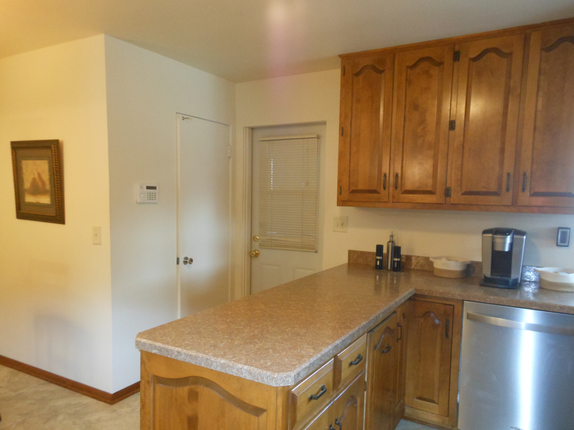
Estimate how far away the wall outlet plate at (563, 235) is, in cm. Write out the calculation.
Edges: (564, 227), (562, 246)
Physical span ~ 12.0 cm
Span in the image = sqrt((564 - 562)**2 + (246 - 227)**2) = 19 px
Focal length ~ 410 px
Depth = focal length * physical span / span in the image = 410 * 12.0 / 19 = 258.9 cm
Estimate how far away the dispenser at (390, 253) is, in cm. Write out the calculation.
Edges: (392, 233), (387, 269)
Physical span ~ 26.4 cm
Span in the image = sqrt((392 - 387)**2 + (269 - 233)**2) = 36 px
Depth = focal length * physical span / span in the image = 410 * 26.4 / 36 = 300.7 cm
